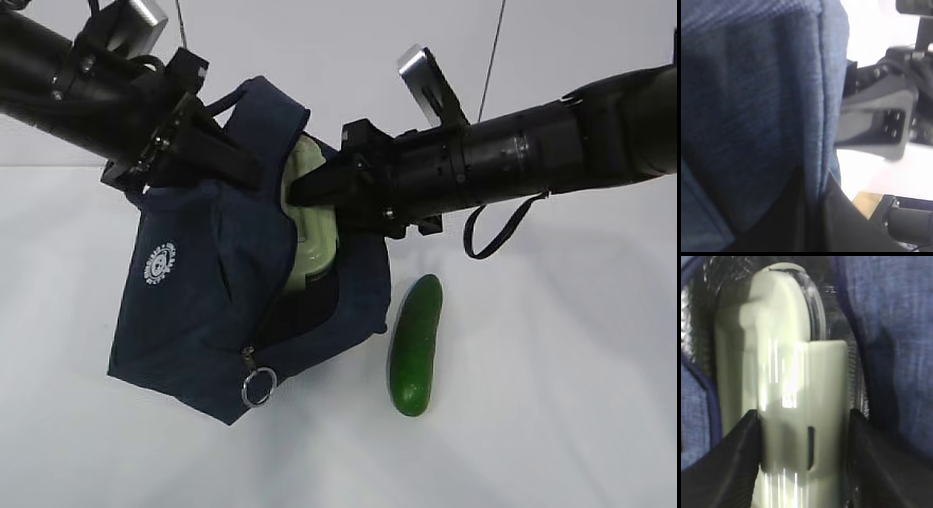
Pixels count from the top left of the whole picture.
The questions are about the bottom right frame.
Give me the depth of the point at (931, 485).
66 mm
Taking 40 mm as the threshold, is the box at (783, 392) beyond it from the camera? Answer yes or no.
yes
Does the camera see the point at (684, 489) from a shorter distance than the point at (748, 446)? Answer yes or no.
yes
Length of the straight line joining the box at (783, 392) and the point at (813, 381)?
12 mm
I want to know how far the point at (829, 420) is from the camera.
89 mm
